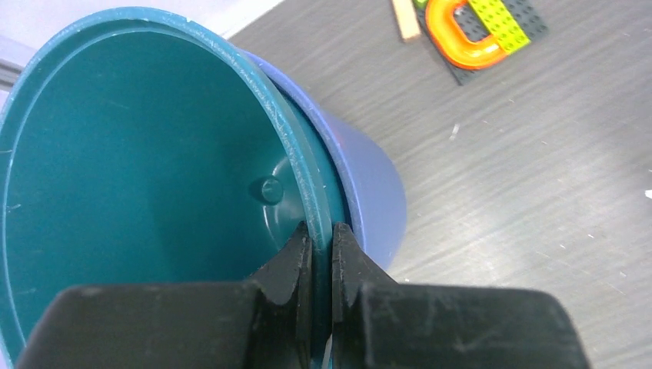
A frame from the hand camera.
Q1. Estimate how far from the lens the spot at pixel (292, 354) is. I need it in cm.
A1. Somewhere near 6.3 cm.

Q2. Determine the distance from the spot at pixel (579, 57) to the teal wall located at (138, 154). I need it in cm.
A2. My estimate is 52.5 cm.

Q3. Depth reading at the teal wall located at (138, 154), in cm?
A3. About 22.8 cm.

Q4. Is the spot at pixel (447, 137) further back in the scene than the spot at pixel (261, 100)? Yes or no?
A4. Yes.

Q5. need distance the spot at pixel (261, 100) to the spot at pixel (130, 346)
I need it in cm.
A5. I'd say 10.3 cm.

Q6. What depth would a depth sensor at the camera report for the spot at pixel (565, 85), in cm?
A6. The depth is 43.3 cm.

